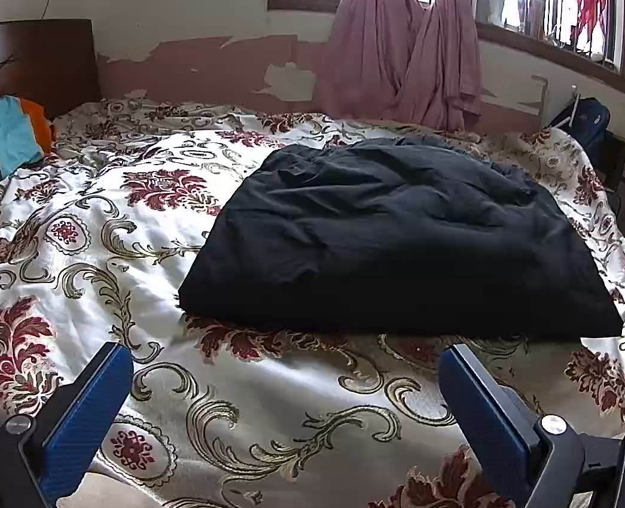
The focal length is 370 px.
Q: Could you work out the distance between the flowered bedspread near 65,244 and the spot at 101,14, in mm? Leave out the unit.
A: 1588
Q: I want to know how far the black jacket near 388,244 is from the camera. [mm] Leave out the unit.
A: 352
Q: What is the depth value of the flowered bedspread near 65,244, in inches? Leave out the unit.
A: 15.8
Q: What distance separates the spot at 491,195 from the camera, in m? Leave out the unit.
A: 0.419
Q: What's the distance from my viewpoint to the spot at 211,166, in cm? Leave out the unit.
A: 68.9
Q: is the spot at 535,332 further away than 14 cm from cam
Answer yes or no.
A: Yes.
